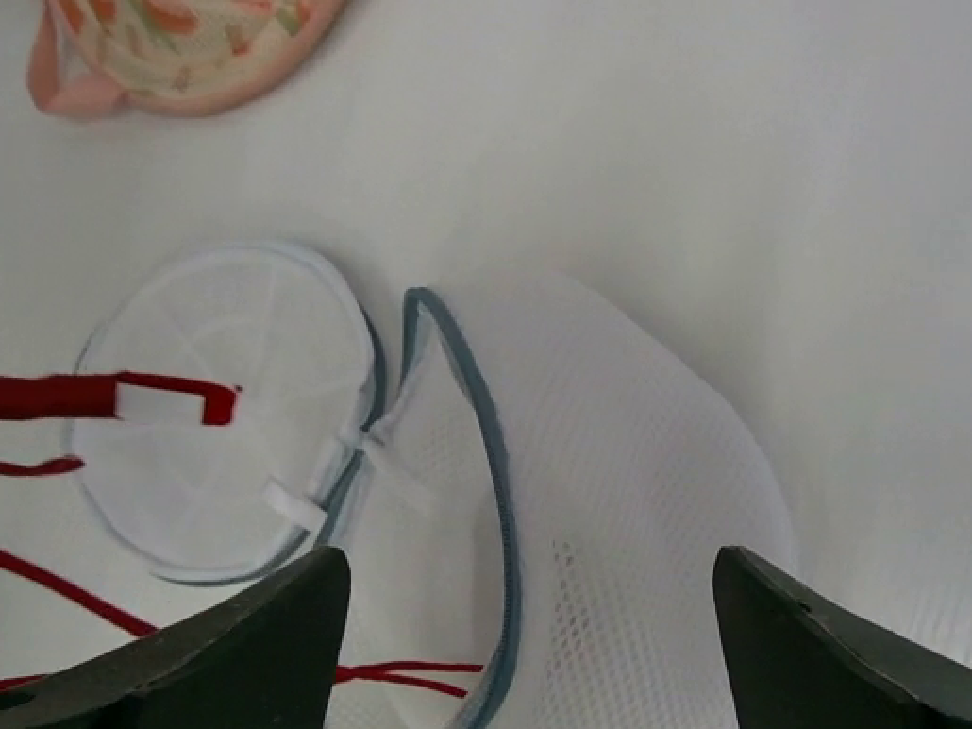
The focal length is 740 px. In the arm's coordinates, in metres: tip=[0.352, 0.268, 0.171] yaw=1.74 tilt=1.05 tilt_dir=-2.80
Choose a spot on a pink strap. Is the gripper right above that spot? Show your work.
Pink strap: pixel (91, 95)
Spot straight below the gripper: (640, 566)
Gap right in the image ≈ -0.277 m
Gap up in the image ≈ 0.239 m
Image right, in the arm's axes = (cos(yaw), sin(yaw)) = (cos(1.74), sin(1.74)) = (-0.168, 0.986)
Image up, in the arm's axes = (-sin(yaw), cos(yaw)) = (-0.986, -0.168)
Move = gap right * image right + gap up * image up = -0.277 * (-0.168, 0.986) + 0.239 * (-0.986, -0.168) = (-0.189, -0.313) m
Target = tip + move = (0.352, 0.268) + (-0.189, -0.313) = (0.163, -0.045) m
Length of the move = sqrt((-0.189)^2 + (-0.313)^2) = 0.366 m
Lined up (within 0.02 m)? 0.366 >= 0.02, so no
